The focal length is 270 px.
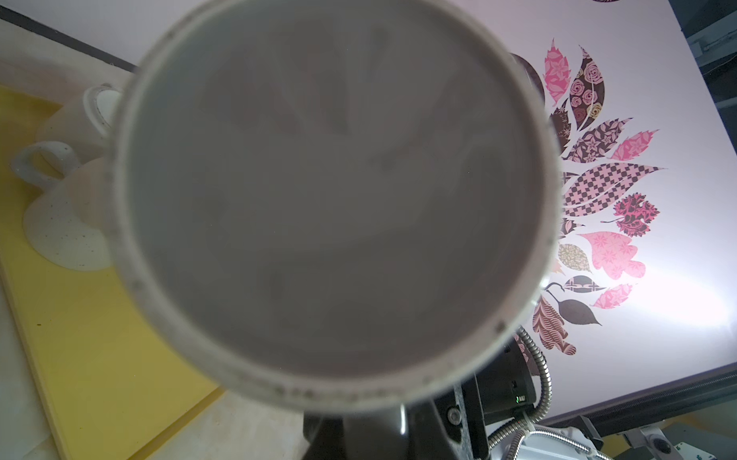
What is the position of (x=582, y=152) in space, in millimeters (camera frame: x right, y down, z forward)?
(458, -155, 554)

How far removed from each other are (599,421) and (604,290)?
274 millimetres

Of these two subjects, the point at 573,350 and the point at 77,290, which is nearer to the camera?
the point at 77,290

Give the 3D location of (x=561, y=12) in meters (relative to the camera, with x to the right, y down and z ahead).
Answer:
(0.403, -0.424, 0.530)

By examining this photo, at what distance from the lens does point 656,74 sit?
511 millimetres

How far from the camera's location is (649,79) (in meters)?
0.51

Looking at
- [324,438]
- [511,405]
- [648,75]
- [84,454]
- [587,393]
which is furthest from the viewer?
[587,393]

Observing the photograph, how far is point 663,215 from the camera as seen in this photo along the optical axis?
1.770ft

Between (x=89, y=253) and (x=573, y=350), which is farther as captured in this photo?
(x=573, y=350)

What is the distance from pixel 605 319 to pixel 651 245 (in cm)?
17.5

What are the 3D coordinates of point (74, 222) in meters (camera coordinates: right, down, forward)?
(-0.267, -0.007, 0.249)

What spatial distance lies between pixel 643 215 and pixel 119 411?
0.89m

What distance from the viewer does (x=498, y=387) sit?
218 mm

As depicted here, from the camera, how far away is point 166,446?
297mm

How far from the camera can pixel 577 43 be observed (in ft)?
1.74

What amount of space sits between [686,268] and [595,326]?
206 mm

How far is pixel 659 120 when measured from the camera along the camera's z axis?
20.46 inches

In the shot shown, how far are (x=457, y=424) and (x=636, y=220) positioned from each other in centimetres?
67.0

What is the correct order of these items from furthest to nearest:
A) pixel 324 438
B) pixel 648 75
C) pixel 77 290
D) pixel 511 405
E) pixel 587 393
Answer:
pixel 587 393, pixel 648 75, pixel 77 290, pixel 511 405, pixel 324 438

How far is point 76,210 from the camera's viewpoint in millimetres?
246

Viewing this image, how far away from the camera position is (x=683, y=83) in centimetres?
50.4

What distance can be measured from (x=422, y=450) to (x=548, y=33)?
74.4 cm
